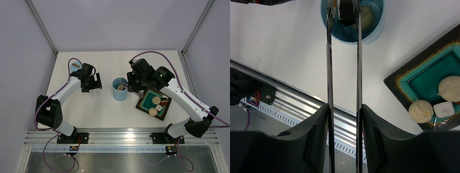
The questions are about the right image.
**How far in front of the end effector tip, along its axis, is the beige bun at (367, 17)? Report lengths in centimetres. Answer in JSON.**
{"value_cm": 23.7}

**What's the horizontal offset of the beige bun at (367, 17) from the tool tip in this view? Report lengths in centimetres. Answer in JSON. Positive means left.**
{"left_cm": -4.9}

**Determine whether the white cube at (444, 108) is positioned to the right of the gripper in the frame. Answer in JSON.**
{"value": true}

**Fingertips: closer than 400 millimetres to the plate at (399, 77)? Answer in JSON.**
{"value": true}

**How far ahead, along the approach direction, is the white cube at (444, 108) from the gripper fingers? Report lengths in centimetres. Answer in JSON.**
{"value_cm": 9.7}

